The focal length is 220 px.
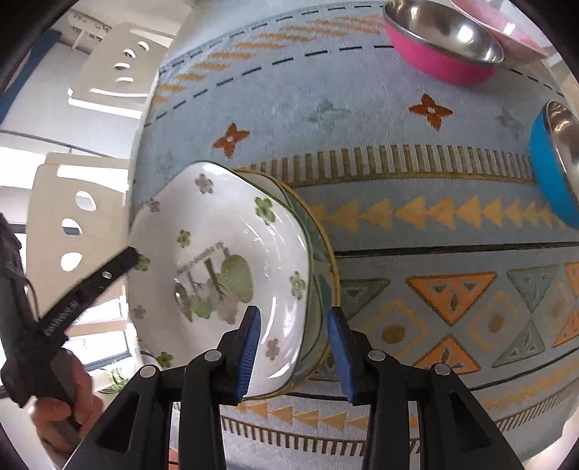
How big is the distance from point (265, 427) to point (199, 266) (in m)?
0.188

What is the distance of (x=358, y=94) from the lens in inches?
6.86

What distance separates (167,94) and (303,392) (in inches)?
16.83

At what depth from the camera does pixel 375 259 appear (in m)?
0.165

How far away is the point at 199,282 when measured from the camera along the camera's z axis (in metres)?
0.189

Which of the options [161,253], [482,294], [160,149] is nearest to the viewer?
[482,294]

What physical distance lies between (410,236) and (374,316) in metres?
0.068

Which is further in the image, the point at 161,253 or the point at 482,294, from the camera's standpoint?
the point at 161,253

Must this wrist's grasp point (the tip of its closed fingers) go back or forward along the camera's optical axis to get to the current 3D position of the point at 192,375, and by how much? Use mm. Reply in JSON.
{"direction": "back", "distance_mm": 60}

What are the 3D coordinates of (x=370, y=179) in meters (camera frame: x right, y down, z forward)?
(0.062, -0.056, 0.169)

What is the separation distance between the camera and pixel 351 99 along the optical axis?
0.176m

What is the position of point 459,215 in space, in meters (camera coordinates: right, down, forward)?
(0.134, -0.027, 0.145)

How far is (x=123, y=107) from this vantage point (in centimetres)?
33.4

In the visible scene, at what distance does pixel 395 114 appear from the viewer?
164 millimetres

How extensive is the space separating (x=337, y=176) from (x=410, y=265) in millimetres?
91

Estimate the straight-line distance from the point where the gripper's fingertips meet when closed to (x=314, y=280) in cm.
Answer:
2.3

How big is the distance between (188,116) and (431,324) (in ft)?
1.119

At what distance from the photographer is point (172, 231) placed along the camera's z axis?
7.30 inches

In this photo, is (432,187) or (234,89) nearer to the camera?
(432,187)

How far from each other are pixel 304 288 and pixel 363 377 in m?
0.069

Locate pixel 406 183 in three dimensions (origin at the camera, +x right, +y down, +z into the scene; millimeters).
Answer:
(90, -53, 160)

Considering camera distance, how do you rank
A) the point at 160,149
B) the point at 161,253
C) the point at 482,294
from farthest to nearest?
the point at 160,149, the point at 161,253, the point at 482,294

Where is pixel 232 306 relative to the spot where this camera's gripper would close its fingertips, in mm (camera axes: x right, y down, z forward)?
(-49, 9, 46)

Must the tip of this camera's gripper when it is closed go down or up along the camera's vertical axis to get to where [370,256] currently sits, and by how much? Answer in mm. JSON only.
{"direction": "up", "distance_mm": 31}

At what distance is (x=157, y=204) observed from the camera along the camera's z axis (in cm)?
17.2

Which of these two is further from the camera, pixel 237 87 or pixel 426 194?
pixel 237 87

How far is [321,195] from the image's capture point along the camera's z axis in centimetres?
18.0
